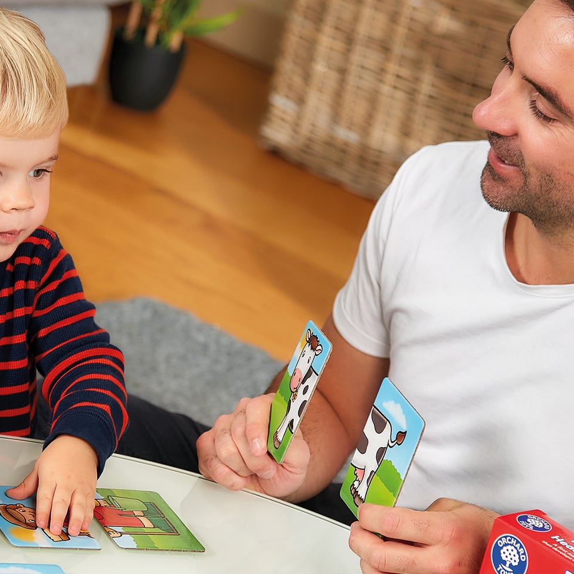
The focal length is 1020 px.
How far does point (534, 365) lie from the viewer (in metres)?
1.16

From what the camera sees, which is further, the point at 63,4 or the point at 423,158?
the point at 63,4

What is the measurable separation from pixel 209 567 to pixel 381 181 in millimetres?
2629

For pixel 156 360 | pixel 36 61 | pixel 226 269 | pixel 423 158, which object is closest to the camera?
pixel 36 61

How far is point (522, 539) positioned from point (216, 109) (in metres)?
3.17

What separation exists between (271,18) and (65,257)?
335 centimetres

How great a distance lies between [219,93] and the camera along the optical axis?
156 inches

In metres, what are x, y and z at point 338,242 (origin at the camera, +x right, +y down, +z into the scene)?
(0.15, -0.13, 3.06)

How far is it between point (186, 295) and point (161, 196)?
0.56 m

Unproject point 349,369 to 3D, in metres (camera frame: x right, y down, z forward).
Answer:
(0.08, 0.11, 1.37)

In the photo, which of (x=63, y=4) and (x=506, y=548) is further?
(x=63, y=4)

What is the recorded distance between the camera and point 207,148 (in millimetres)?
3433

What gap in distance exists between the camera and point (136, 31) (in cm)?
349

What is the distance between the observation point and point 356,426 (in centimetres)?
134

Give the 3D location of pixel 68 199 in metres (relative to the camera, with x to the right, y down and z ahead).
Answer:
(-0.59, -0.24, 2.78)

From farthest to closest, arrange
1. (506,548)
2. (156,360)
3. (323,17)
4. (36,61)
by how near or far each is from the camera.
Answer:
1. (323,17)
2. (156,360)
3. (36,61)
4. (506,548)

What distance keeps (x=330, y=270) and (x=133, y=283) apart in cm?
63

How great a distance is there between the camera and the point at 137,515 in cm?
92

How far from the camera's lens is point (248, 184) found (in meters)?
3.28

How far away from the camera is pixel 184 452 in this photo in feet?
4.56

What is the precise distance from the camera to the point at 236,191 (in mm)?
3198

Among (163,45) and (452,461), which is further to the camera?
(163,45)

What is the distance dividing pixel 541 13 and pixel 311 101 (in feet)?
7.50
